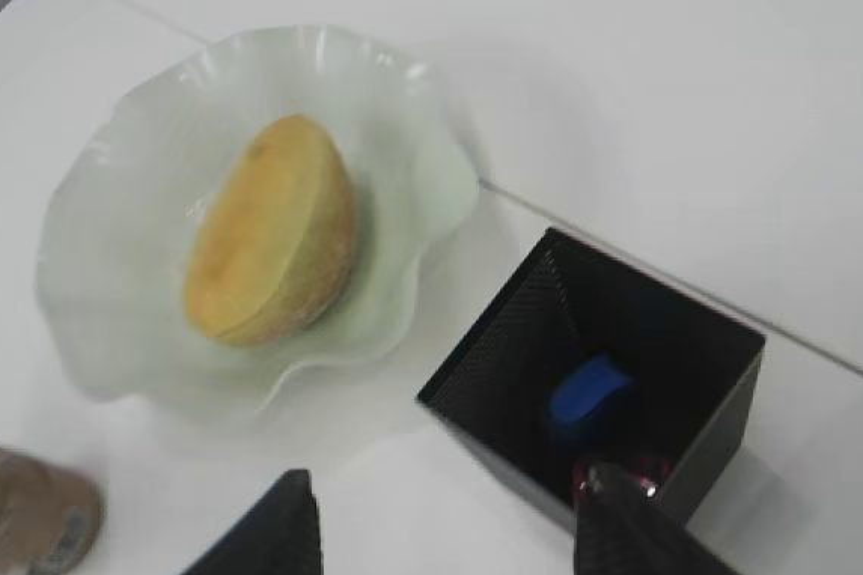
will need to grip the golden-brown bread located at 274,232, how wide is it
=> 7.0 centimetres
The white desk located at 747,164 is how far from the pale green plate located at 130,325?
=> 30.7 centimetres
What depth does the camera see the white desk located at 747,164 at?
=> 34.5 centimetres
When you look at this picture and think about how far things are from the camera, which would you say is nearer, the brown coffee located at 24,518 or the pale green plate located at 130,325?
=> the brown coffee
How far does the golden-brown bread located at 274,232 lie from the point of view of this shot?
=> 32.5 centimetres
